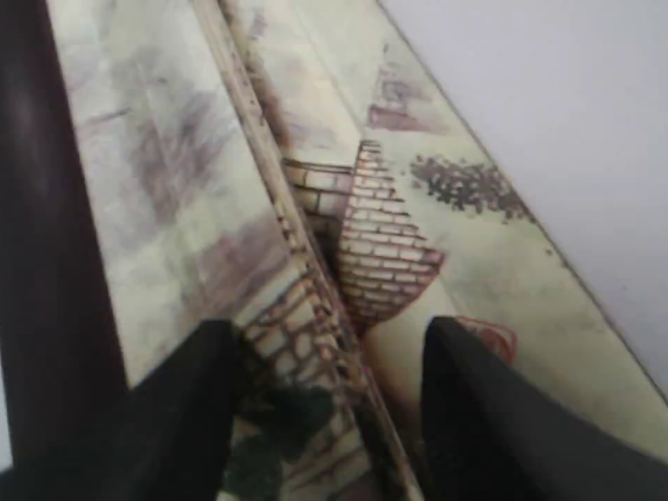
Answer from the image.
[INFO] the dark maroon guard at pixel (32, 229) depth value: 12.5 centimeters
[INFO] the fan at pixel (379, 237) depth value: 13.8 centimeters
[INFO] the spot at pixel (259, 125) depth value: 11.8 centimeters
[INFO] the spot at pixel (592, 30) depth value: 14.5 centimeters
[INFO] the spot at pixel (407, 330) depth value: 13.7 centimeters
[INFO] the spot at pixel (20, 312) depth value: 12.5 centimeters
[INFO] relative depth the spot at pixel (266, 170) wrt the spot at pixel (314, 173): -2.3 centimeters
